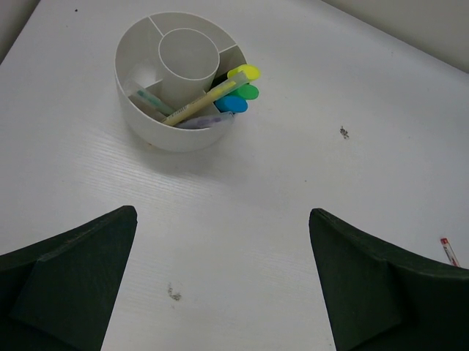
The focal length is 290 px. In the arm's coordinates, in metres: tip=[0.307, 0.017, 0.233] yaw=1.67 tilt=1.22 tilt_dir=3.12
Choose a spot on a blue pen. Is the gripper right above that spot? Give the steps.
Blue pen: pixel (201, 122)
Where the gripper would land: (173, 246)
Offset right in the picture ≈ 0.011 m
Offset up in the picture ≈ 0.120 m
Picture right, in the arm's axes = (cos(yaw), sin(yaw)) = (cos(1.67), sin(1.67)) = (-0.099, 0.995)
Picture up, in the arm's axes = (-sin(yaw), cos(yaw)) = (-0.995, -0.099)
Move = offset right × picture right + offset up × picture up = 0.011 × (-0.099, 0.995) + 0.120 × (-0.995, -0.099) = (-0.120, -0.001) m
Target = tip + move = (0.307, 0.017) + (-0.120, -0.001) = (0.187, 0.016) m
Length of the move = √((-0.120)² + (-0.001)²) = 0.120 m
Lined up (within 0.02 m)? 0.120 ≥ 0.02, so no
